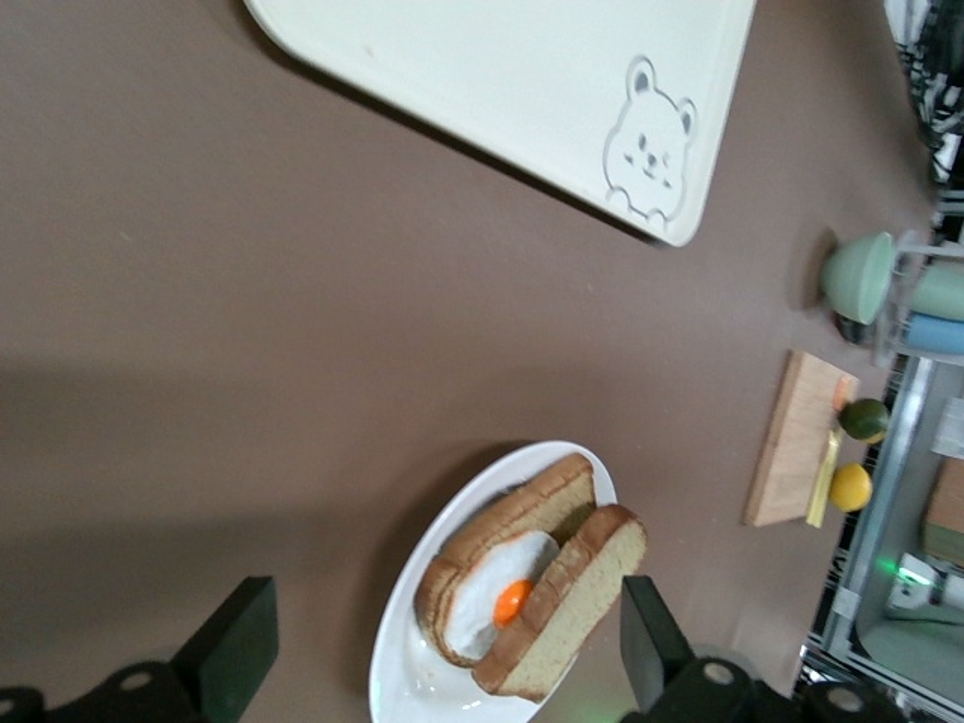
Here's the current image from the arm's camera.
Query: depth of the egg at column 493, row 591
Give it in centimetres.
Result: Roughly 35.1 cm.
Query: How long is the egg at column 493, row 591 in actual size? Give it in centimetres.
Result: 8.5 cm or so.
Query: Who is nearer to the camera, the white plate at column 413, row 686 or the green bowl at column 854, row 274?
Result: The white plate, I think.
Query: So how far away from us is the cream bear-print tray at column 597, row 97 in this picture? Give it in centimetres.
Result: 36.8 cm from the camera.
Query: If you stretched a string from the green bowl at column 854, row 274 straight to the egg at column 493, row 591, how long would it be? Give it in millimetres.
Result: Around 657 mm.
